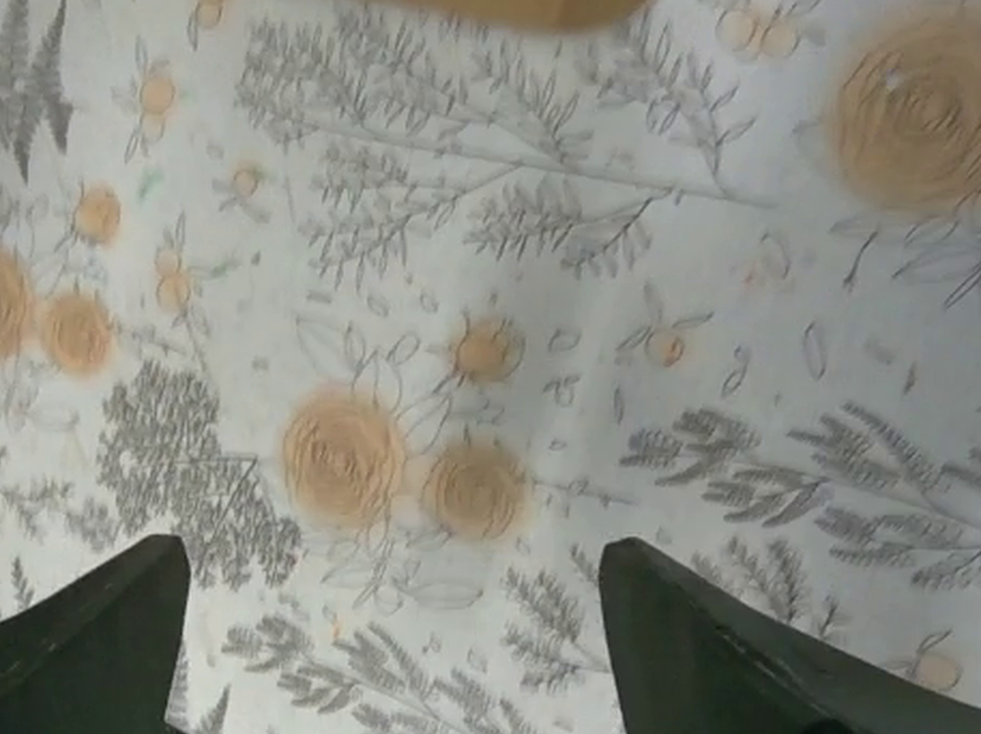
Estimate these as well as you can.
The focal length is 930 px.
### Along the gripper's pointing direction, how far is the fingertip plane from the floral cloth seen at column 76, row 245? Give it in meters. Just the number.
0.165

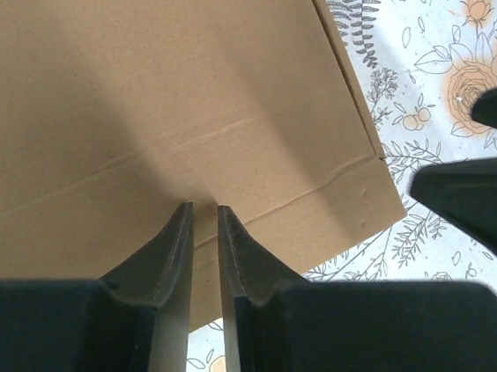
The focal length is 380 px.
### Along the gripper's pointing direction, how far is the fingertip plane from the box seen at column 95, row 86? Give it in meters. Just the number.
0.039

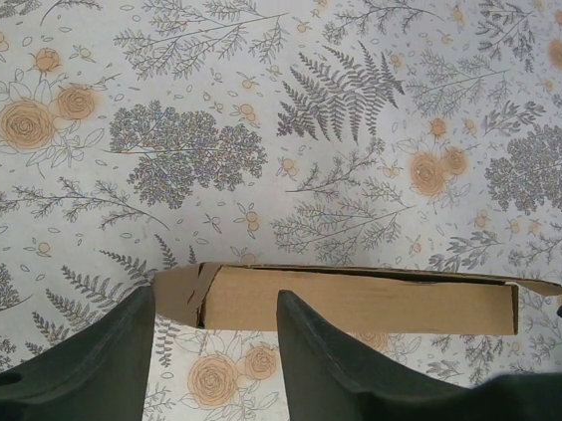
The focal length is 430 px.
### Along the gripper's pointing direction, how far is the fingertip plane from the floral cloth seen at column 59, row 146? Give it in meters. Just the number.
0.180

